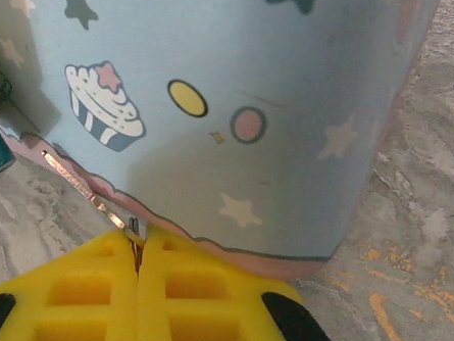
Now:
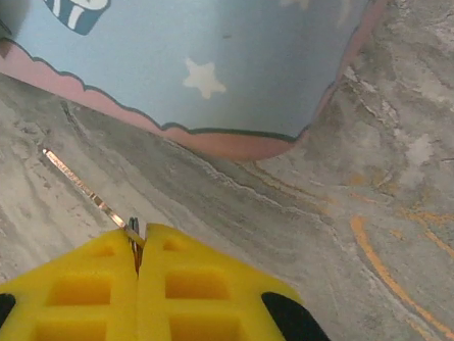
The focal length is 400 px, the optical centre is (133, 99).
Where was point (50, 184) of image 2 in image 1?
[66, 248]
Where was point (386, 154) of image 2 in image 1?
[402, 228]
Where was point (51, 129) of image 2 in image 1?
[65, 189]
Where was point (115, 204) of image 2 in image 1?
hidden
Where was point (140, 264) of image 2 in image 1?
on the gripper
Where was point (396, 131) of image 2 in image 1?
[411, 204]
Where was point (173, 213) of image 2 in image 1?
hidden
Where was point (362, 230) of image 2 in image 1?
[382, 308]
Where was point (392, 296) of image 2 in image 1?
out of view
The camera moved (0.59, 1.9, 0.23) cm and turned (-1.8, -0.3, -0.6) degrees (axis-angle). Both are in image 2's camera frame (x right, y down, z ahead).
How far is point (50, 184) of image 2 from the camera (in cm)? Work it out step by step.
Match in image 1: (66, 248)
Lens distortion: small
Corrected for the turn = (66, 248) rotated by (1.8, 0.3, 0.6) degrees = (67, 233)
Disparity in y = 233 − 184 = 49 px
Pixels from centre = 233 − 99 = 134 px
Depth = (focal length × move down − pixels from centre × move ahead) ÷ disparity = (400 × 1.9 − 134 × 0.23) ÷ 49 = (760 − 30.82) ÷ 49 = 729.18 ÷ 49 = 14.9 cm
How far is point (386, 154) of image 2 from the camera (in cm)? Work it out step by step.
Match in image 1: (402, 228)
Lens distortion: small
Corrected for the turn = (402, 228) rotated by (1.8, 0.3, 0.6) degrees = (401, 217)
Disparity in y = 217 − 154 = 63 px
Pixels from centre = 217 − 99 = 118 px
Depth = (focal length × move down − pixels from centre × move ahead) ÷ disparity = (400 × 1.9 − 118 × 0.23) ÷ 63 = (760 − 27.14) ÷ 63 = 732.86 ÷ 63 = 11.6 cm
